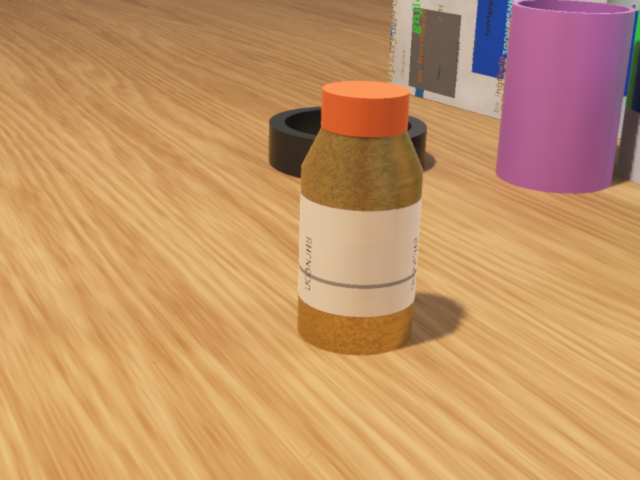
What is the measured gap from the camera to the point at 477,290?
1.302ft

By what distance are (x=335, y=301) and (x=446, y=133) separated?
34.7 centimetres

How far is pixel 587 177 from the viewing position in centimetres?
53.0

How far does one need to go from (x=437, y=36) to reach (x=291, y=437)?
51.1 centimetres

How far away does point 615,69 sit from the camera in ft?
1.686

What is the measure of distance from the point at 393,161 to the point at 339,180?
1.9 cm

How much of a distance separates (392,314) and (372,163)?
0.056 m

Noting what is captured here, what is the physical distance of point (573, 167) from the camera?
52.6cm

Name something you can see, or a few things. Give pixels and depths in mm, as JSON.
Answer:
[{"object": "bottle", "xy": [359, 222], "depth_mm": 321}]

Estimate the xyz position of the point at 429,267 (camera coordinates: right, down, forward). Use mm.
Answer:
(48, 12, 420)

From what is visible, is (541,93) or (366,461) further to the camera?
(541,93)

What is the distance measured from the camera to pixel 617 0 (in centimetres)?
61.1

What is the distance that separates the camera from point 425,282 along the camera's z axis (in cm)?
40.3

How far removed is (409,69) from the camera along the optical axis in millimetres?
771

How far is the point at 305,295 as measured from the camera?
34.1 centimetres

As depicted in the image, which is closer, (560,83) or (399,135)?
(399,135)

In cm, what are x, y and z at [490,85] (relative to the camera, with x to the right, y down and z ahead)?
(12.5, -11.3, 70.1)
